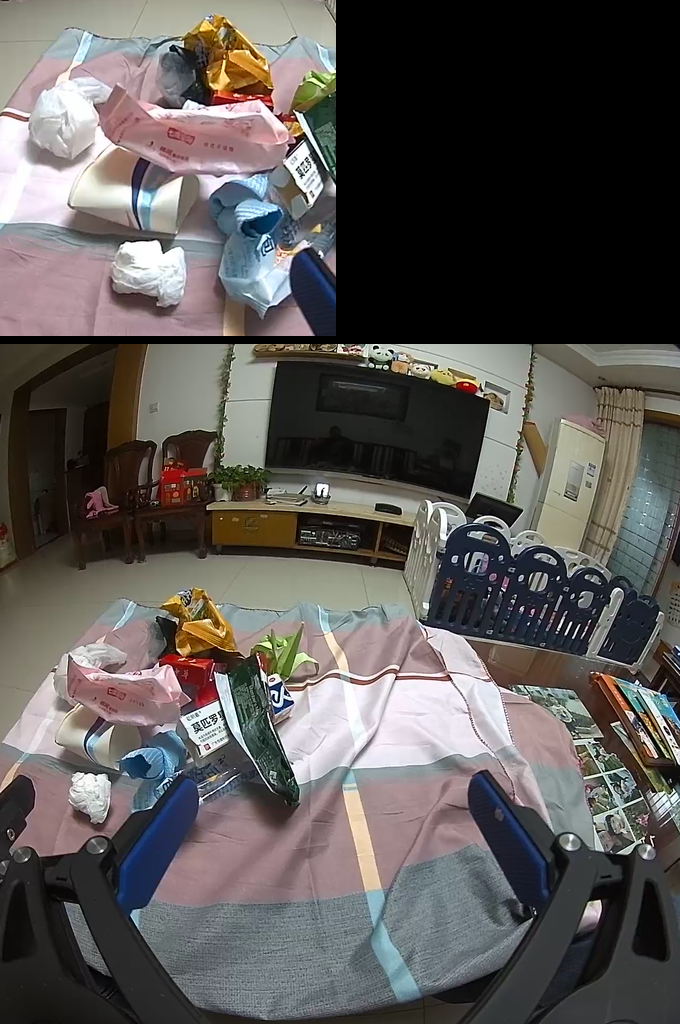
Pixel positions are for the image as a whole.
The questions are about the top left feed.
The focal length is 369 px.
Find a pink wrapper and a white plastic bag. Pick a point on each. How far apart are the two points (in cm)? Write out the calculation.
Pink wrapper: at (194, 135), depth ≈ 26.5 cm
White plastic bag: at (62, 120), depth ≈ 34.7 cm
Difference in the image plane ≈ 11.4 cm
Depth difference = 34.7 − 26.5 = 8.2 cm
Distance = √(difference in the image plane² + depth difference²) = √(11.4² + 8.2²) = 14.0 cm
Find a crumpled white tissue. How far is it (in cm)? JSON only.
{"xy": [150, 273], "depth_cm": 23.4}
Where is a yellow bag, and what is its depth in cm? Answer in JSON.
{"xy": [230, 58], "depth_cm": 33.8}
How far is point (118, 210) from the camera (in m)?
0.274
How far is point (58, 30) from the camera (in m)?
1.776
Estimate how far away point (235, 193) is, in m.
0.286
